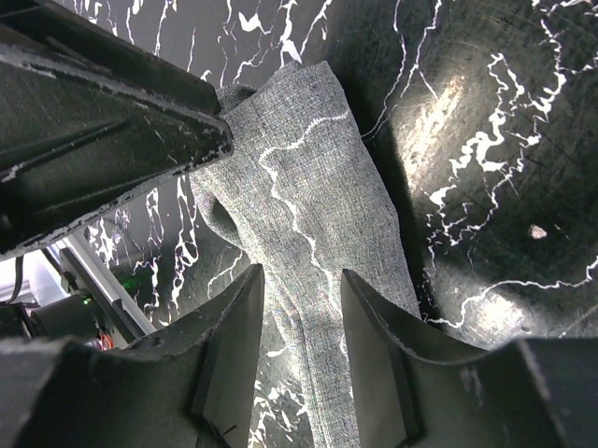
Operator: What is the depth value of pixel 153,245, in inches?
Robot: Around 12.7 inches
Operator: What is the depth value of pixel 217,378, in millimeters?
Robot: Around 72 millimeters
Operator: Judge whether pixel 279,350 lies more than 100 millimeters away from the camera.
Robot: Yes
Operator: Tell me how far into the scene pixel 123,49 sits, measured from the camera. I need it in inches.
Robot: Around 5.1 inches
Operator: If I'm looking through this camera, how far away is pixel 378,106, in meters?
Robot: Around 0.153 meters
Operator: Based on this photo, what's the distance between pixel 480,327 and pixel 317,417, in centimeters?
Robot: Around 8.7 centimeters
